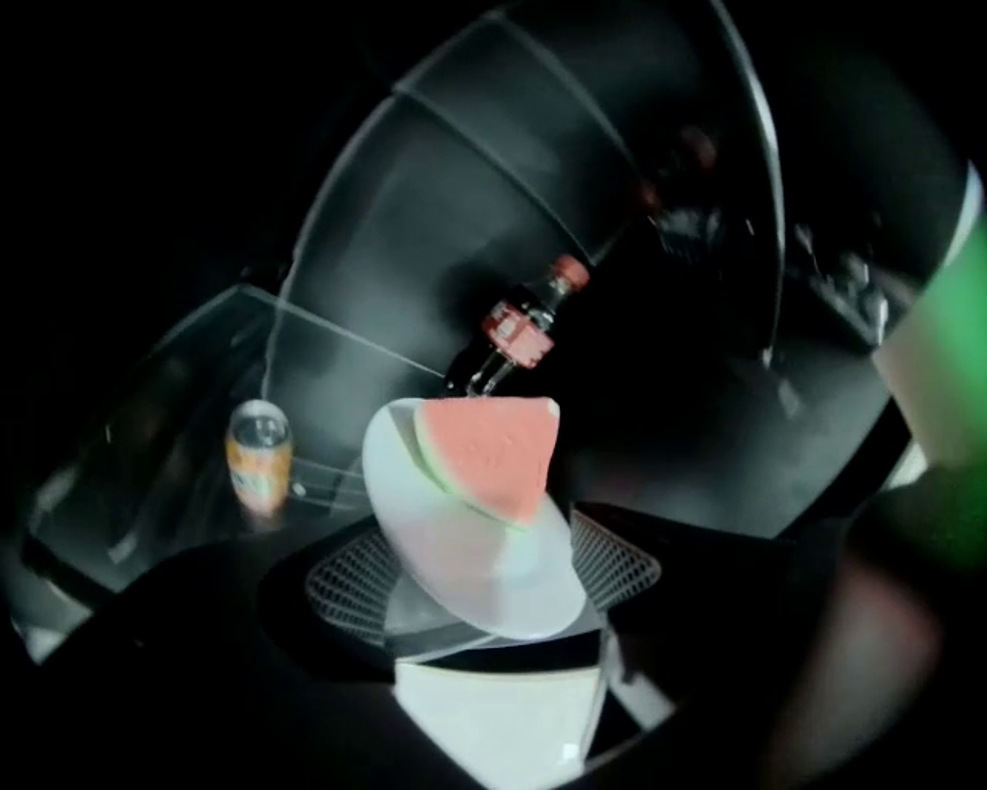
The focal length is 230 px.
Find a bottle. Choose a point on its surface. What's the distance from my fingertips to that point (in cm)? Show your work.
Where the fingertips would meet: at (509, 501), depth ≈ 11.0 cm
Bottle: at (512, 338), depth ≈ 18.0 cm
Ahead = object depth - fingertip depth = 18.0 - 11.0 = 7.0 cm
Right of the fingertips ≈ 0.7 cm
Down from the fingertips ≈ -9.8 cm
Distance = √(ahead² + right² + down²) = √(7.0² + 0.7² + (-9.8)²) = 12.1 cm
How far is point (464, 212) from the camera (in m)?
0.194
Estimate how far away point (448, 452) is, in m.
0.117
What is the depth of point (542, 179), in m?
0.196
